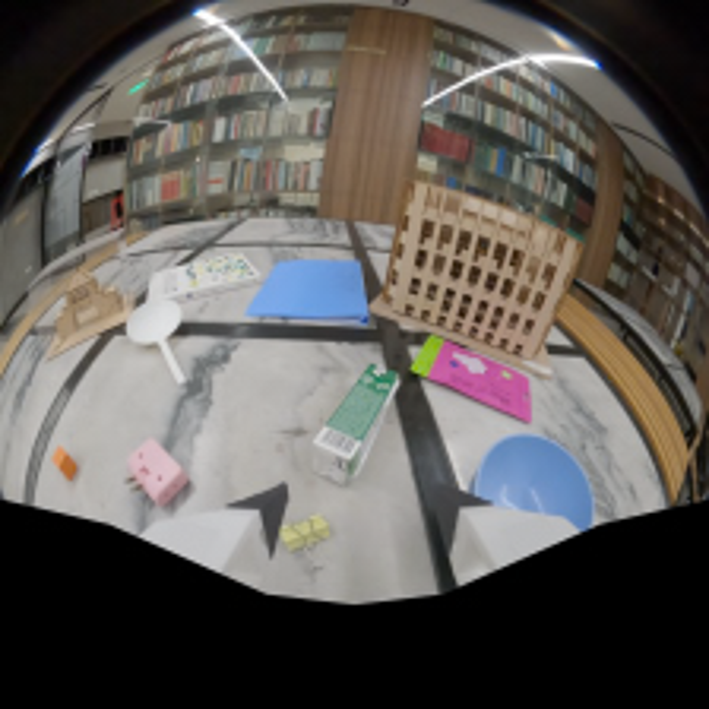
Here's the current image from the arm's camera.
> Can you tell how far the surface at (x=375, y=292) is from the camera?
62 cm
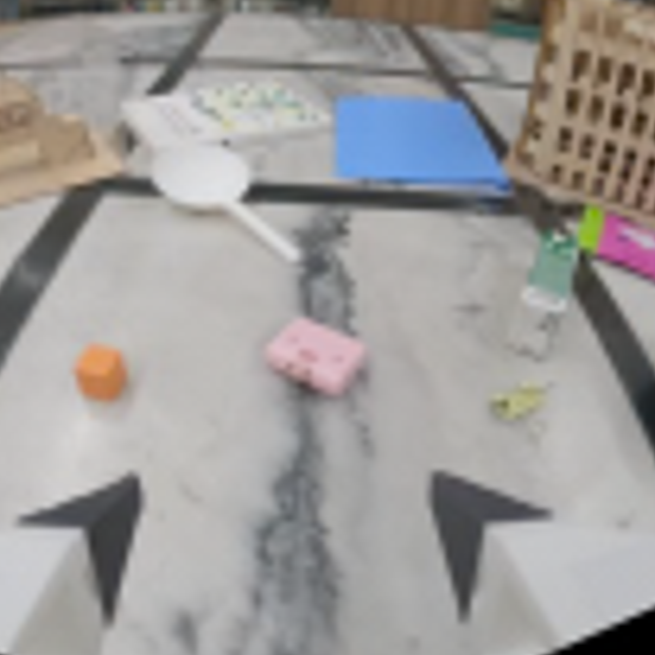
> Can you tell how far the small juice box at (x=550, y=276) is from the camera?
46 cm
